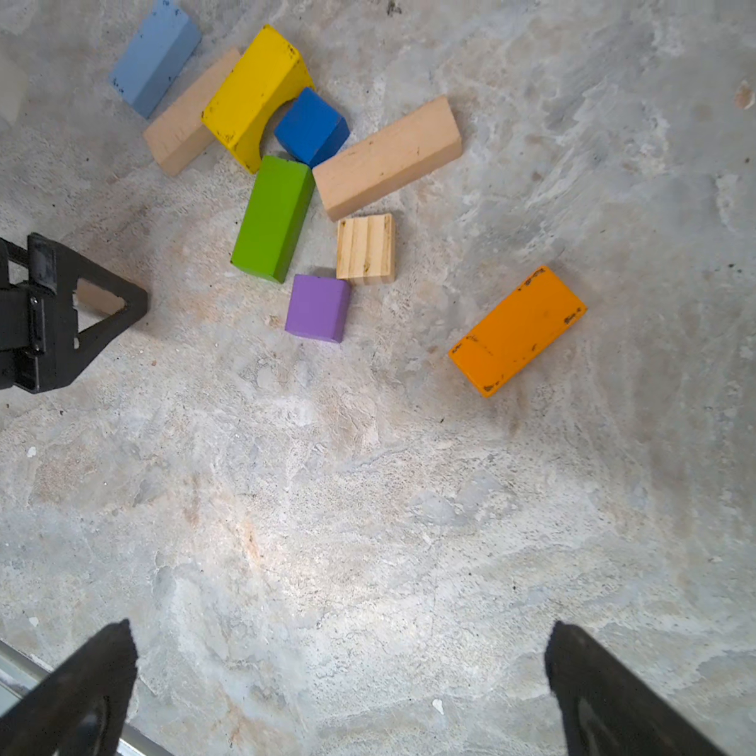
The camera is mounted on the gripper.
Would a gripper entering from the left border of the photo reach the orange bar sooner than one entering from the right border?
no
Measured horizontally, which is nearer the left border of the photo: the yellow arch block at (269, 77) or the orange bar?
the yellow arch block
